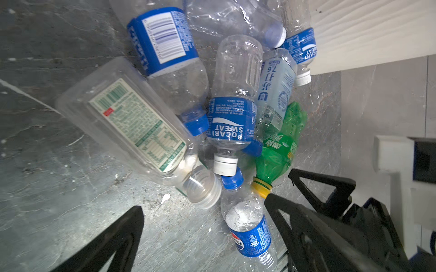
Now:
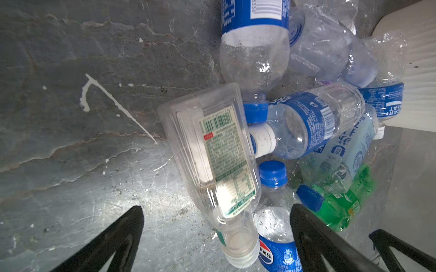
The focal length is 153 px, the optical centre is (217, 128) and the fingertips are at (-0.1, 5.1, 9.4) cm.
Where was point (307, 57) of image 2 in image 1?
[203, 25]
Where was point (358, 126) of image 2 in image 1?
[275, 70]
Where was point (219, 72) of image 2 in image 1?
[122, 39]
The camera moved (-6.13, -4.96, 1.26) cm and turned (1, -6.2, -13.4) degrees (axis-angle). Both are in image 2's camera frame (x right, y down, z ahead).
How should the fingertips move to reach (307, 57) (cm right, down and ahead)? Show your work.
Match in image 1: (203, 25)
Lens distortion: small
With the camera's turn undone = (203, 25) rotated by (-1, 6.2, 13.4) degrees = (243, 30)
Shift in x = 243 − 307 = -64 px
Pixels from centre = 243 − 217 = 26 px
Depth = (focal length × move right − pixels from centre × move ahead) / shift = (153 × (-6.13) − 26 × 1.26) / (-64) = (-937.89 − 32.76) / (-64) = -970.65 / (-64) = 15.2 cm
Right of the camera ≈ 8.9 cm
Down from the camera ≈ -6.6 cm
From the fingertips = (right, down, depth) − fingertips = (8.9, -6.6, 15.2) − (-0.1, 5.1, 9.4) = (9.0, -11.7, 5.8) cm
Between the fingers? no
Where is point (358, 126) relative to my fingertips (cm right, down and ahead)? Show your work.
Match in image 1: (275, 70)
Lens distortion: small
With the camera's turn undone = (275, 70) rotated by (-1, 6.2, 13.4) degrees = (307, 88)
Shift in x = 307 − 358 = -51 px
Pixels from centre = 307 − 217 = 90 px
Depth = (focal length × move right − pixels from centre × move ahead) / shift = (153 × (-6.13) − 90 × 1.26) / (-51) = (-937.89 − 113.4) / (-51) = -1051.29 / (-51) = 20.6 cm
Right of the camera = (x − centre x) × depth / focal length = (358 − 217) × 20.6 / 153 = 19.0 cm
Down from the camera = (y − centre y) × depth / focal length = (126 − 128) × 20.6 / 153 = -0.3 cm
From the fingertips = (right, down, depth) − fingertips = (19.0, -0.3, 20.6) − (-0.1, 5.1, 9.4) = (19.1, -5.4, 11.2) cm
Between the fingers? no
